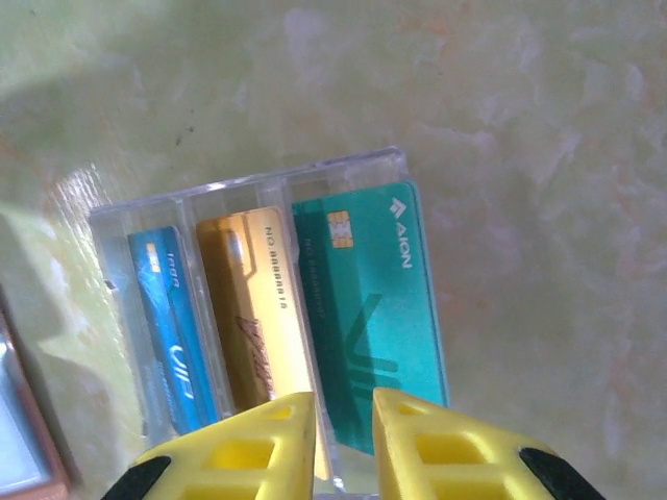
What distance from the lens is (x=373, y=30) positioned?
162 millimetres

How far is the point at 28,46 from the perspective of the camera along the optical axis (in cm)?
16.8

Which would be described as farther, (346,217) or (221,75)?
(221,75)

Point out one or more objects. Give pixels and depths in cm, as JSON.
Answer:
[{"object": "card holder", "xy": [26, 439], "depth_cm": 18.0}]

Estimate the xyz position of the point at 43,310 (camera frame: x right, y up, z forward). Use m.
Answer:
(-0.133, -0.027, 0.182)

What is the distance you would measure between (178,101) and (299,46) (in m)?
0.06

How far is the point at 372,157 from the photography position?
167 mm

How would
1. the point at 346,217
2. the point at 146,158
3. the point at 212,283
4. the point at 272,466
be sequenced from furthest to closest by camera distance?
the point at 146,158, the point at 212,283, the point at 346,217, the point at 272,466

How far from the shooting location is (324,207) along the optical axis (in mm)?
124

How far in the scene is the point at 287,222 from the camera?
116mm

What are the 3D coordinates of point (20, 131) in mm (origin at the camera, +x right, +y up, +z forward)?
(-136, 51, 173)

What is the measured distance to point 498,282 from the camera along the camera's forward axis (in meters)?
0.17

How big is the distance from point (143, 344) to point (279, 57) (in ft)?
0.45

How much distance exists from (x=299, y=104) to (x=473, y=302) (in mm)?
111

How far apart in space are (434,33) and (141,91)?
0.403ft

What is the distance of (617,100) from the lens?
16.1cm

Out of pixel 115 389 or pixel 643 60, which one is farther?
pixel 115 389

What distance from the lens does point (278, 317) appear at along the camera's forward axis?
0.412 feet
